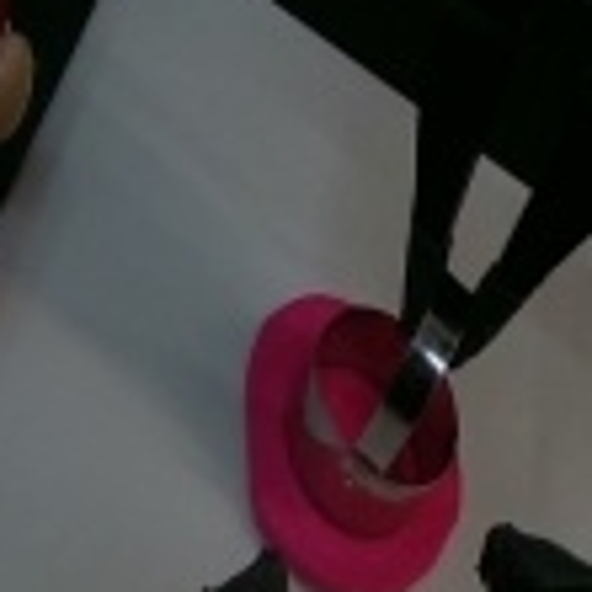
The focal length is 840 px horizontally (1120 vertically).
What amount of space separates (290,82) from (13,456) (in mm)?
197

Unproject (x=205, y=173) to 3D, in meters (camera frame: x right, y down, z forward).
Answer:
(-0.036, -0.036, 0.346)

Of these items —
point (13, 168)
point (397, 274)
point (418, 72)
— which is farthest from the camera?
point (418, 72)

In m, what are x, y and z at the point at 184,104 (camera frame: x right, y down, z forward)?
(-0.045, -0.058, 0.358)

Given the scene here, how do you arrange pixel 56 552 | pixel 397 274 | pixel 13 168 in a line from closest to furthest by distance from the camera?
1. pixel 56 552
2. pixel 13 168
3. pixel 397 274

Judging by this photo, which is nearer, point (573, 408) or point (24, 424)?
point (24, 424)

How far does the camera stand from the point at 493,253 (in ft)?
1.36

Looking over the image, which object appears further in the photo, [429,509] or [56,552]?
[429,509]

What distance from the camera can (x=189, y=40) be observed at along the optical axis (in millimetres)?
377

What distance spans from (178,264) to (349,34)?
0.17m

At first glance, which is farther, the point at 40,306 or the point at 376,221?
the point at 376,221

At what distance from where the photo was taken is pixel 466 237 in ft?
1.35

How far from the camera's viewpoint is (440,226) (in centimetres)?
24.4

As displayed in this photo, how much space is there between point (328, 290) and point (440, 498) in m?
0.08

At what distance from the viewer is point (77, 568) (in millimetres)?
246

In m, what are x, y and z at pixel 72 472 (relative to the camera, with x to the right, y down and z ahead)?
(-0.069, 0.041, 0.260)

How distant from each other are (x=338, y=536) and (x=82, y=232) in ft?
0.40

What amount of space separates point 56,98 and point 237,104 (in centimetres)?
7.9

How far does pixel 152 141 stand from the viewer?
340 millimetres

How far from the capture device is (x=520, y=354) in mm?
393

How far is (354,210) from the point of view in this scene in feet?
1.24

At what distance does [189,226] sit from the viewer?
328 millimetres
